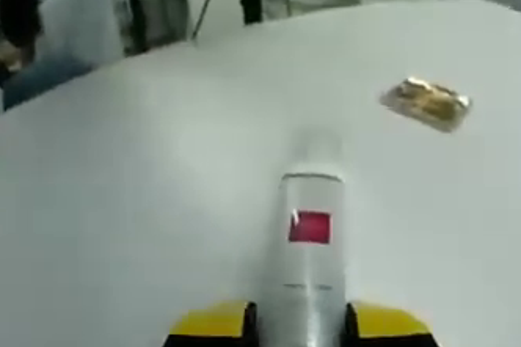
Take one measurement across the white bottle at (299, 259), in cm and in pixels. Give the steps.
Real span ≈ 2.9 cm
Opposite edges: (270, 259), (344, 259)
Apparent span = 344 − 270 = 74 px
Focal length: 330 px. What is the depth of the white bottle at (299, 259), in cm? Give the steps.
Distance from the camera = focal length × real span / apparent span = 330 × 2.9 / 74 = 12.9 cm
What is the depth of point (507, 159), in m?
0.20
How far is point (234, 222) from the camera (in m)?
0.16
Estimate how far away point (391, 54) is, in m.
0.35
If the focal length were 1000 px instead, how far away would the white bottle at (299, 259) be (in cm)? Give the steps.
Distance from the camera = focal length × real span / apparent span = 1000 × 2.9 / 74 = 39.2 cm
